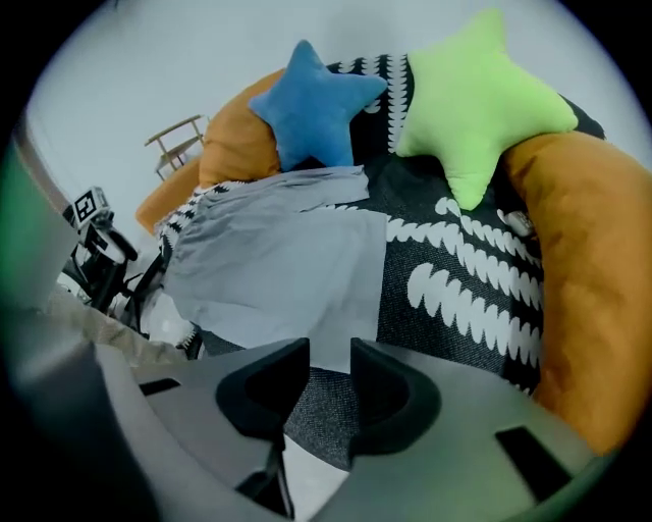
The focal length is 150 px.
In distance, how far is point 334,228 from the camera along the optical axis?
211mm

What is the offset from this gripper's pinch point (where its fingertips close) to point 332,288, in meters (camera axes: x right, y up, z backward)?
(0.011, 0.025, -0.053)

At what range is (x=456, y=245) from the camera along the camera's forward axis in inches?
5.51

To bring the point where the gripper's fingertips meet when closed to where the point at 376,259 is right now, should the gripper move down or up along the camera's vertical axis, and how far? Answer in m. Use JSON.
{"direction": "up", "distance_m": 0.055}

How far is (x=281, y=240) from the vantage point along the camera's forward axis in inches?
8.90

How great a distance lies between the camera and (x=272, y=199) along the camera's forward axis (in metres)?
0.314

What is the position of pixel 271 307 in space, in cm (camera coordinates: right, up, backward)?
(-6.5, -5.2, -16.6)

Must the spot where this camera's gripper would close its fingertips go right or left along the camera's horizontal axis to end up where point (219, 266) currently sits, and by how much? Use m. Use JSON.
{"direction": "left", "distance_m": 0.183}

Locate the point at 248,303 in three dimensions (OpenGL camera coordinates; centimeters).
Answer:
(-10.3, -5.3, -18.0)

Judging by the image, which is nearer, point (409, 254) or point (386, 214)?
point (409, 254)

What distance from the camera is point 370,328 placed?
0.130m

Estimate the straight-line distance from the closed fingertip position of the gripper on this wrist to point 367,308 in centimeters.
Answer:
5.5

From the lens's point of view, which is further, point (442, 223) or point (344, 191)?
point (344, 191)

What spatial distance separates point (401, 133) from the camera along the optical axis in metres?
0.269

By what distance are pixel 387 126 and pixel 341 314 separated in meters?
0.446

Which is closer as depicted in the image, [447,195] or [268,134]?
[447,195]

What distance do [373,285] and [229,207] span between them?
1.269ft

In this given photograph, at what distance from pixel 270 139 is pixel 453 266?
528 millimetres

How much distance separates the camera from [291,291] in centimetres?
17.2

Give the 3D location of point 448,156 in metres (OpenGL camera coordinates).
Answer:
(0.196, 0.171, -0.183)

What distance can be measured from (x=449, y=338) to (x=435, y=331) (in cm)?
1.6

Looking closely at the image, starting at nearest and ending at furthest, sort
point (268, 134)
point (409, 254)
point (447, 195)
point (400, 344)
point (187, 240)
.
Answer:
point (400, 344)
point (409, 254)
point (447, 195)
point (187, 240)
point (268, 134)

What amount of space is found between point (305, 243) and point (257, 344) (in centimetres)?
13.9

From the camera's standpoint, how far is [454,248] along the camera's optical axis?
13.8 cm

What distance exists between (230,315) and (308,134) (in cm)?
39.8

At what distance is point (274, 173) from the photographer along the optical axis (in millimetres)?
409

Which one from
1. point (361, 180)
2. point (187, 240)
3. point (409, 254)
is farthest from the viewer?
point (187, 240)
